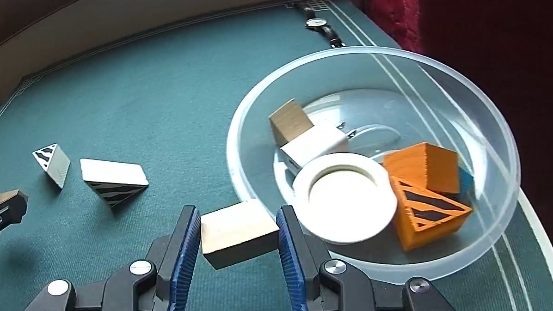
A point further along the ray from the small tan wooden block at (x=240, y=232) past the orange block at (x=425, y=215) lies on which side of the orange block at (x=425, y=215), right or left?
right
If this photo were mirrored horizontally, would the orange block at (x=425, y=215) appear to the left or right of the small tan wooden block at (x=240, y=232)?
left
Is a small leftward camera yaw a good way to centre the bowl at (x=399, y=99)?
no
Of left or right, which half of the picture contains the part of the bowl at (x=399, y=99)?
right
